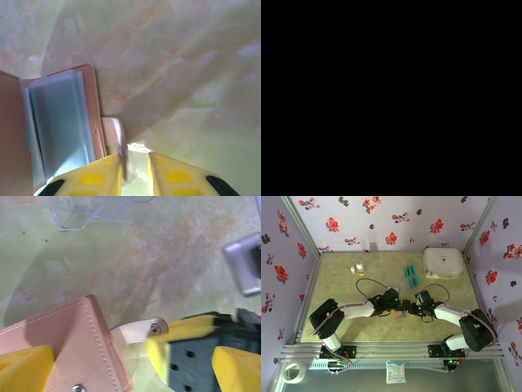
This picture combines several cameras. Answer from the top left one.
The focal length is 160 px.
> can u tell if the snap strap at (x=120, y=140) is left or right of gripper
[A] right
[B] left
B
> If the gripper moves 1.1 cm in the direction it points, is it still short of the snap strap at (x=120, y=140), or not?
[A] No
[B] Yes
B
